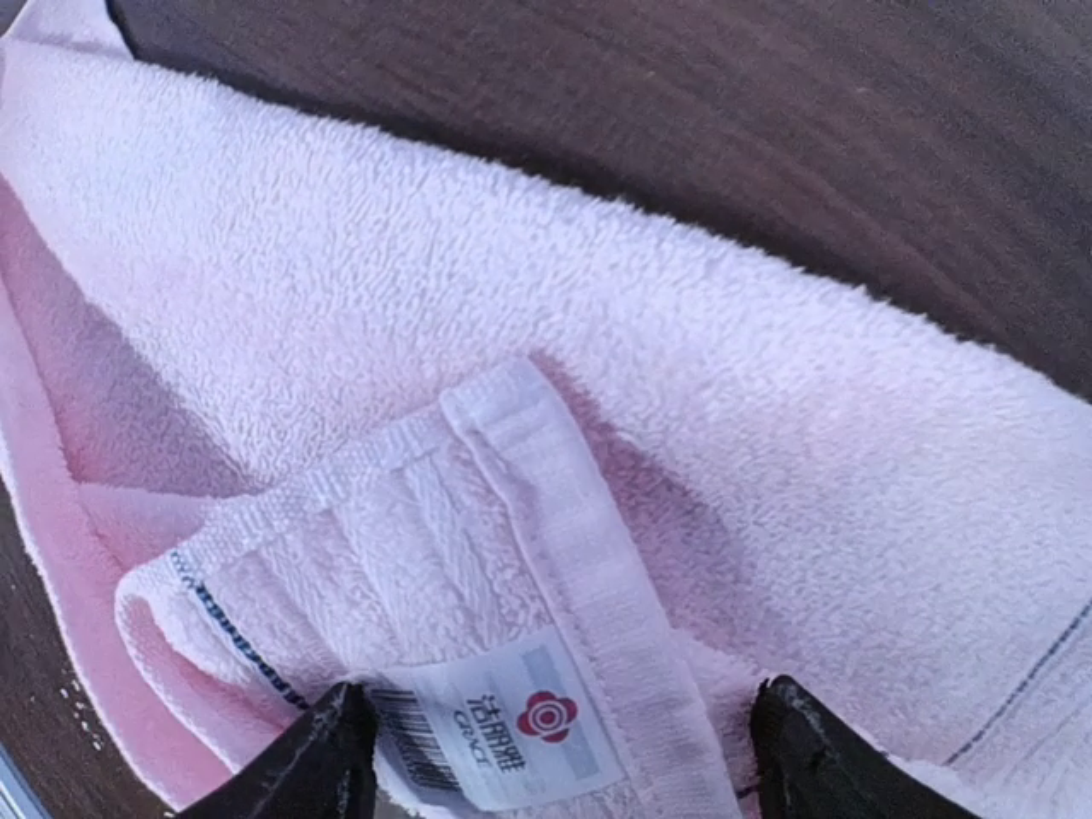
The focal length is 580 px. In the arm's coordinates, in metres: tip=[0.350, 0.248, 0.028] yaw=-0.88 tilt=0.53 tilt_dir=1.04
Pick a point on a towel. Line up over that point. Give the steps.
Towel: at (248, 282)
Spot straight below the gripper: (563, 715)
Offset right in the image ~ -0.075 m
Offset up in the image ~ 0.087 m
Image right, in the arm's axes = (cos(yaw), sin(yaw)) = (cos(-0.88), sin(-0.88)) = (0.637, -0.771)
Image up, in the arm's axes = (-sin(yaw), cos(yaw)) = (0.771, 0.637)
Move = offset right * image right + offset up * image up = -0.075 * (0.637, -0.771) + 0.087 * (0.771, 0.637) = (0.019, 0.113) m
New position = tip + move = (0.350, 0.248) + (0.019, 0.113) = (0.369, 0.361) m
Distance to move = sqrt(0.019**2 + 0.113**2) = 0.115 m
Already lined up (within 0.02 m)? 0.115 >= 0.02, so no
